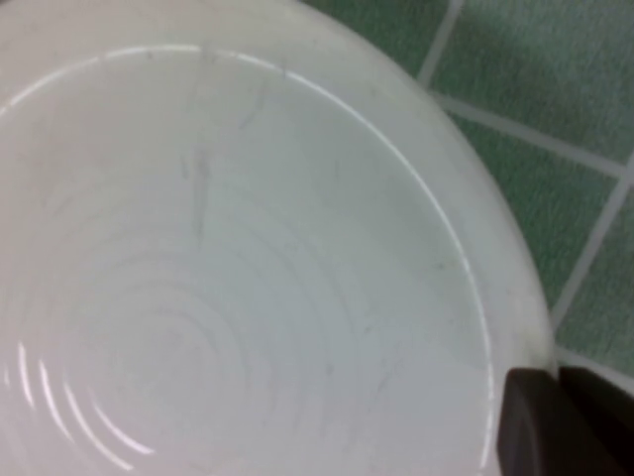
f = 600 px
how far away is the surface at x=413, y=76 from the camera in this shot
[mm] Roughly is fine.
150 millimeters.
How far away from the viewer does the surface at x=586, y=29 sit, in mm? Roughly is fine.
141 millimeters.
Which is more close to camera, the surface at x=585, y=433 or the surface at x=630, y=278?
The surface at x=585, y=433.
How far is the surface at x=278, y=131 from where the picture was taken, in mm? Roughly is fine.
147 millimeters.
In this photo, does the surface at x=290, y=125 lie less than 300 millimeters from the point the shot was taken from? Yes or no?
Yes.
Quick check: how far is the surface at x=278, y=131 from the surface at x=630, y=278, in mm? Roughly is fine.
91 millimeters.
